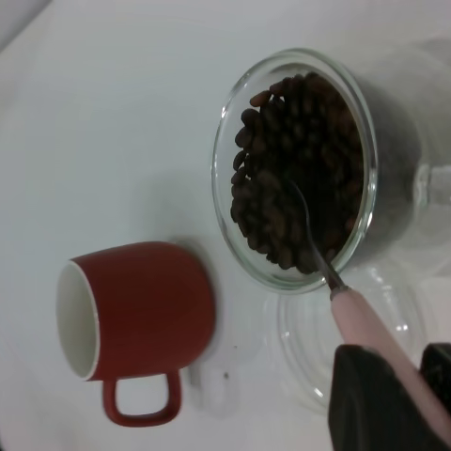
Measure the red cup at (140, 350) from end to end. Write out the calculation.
True span ≈ 12.3 cm
Endpoints: (126, 246), (151, 424)
Span in the image = √((151 − 126)² + (424 − 246)²) = 180 px
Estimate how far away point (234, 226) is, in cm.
24.1
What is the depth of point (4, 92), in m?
0.75
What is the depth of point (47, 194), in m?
0.65
